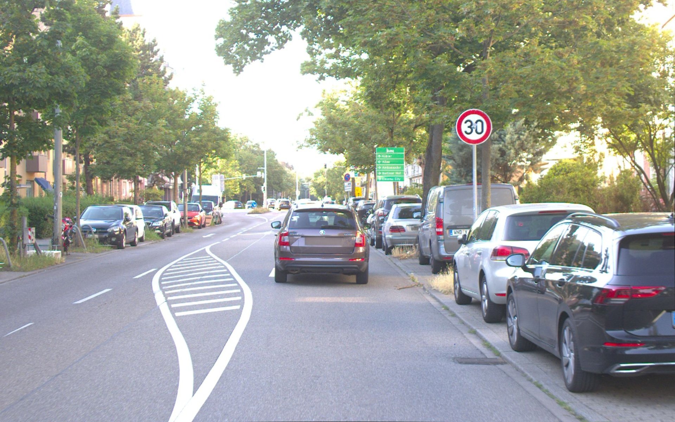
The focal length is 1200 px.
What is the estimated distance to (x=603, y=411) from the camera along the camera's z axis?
29.7 feet

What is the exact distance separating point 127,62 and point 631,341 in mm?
29738

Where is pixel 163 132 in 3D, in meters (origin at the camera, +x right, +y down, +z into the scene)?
(-7.08, -3.05, 49.65)

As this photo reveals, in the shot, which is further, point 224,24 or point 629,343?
point 224,24

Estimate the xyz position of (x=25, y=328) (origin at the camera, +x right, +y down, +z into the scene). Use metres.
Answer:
(-3.75, 1.47, 14.58)

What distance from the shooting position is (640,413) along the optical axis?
886 centimetres

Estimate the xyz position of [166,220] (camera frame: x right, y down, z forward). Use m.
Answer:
(-7.26, 0.58, 51.94)

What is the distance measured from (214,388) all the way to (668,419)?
3581mm

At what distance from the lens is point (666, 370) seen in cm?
899

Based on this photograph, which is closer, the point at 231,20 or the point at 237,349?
the point at 237,349

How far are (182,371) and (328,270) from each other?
1023 centimetres

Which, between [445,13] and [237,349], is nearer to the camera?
[237,349]

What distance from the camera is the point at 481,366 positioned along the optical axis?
1187 cm

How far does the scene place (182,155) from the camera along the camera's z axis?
6152cm

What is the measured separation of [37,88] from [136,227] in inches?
540

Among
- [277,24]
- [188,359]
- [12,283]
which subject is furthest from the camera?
[277,24]

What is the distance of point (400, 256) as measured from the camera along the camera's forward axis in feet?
104

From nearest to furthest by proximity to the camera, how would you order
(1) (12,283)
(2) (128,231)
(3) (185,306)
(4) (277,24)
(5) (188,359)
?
1. (5) (188,359)
2. (3) (185,306)
3. (1) (12,283)
4. (4) (277,24)
5. (2) (128,231)

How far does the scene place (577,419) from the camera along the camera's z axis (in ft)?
29.0

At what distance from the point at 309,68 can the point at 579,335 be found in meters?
34.3

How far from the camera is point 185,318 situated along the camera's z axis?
600 inches

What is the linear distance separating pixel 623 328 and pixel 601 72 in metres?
11.3

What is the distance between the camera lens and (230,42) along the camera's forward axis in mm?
30393
